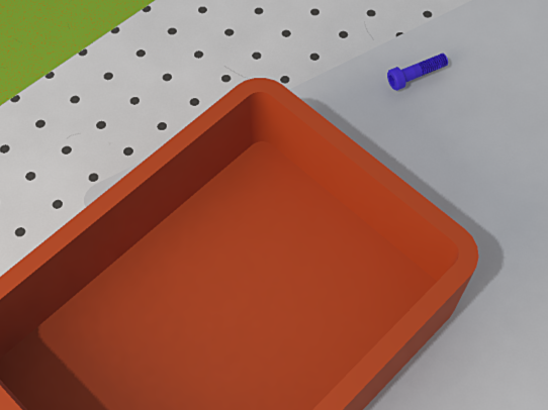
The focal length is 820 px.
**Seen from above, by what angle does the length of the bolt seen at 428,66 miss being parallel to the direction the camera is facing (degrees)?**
66 deg

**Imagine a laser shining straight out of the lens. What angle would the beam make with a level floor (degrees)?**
61 deg

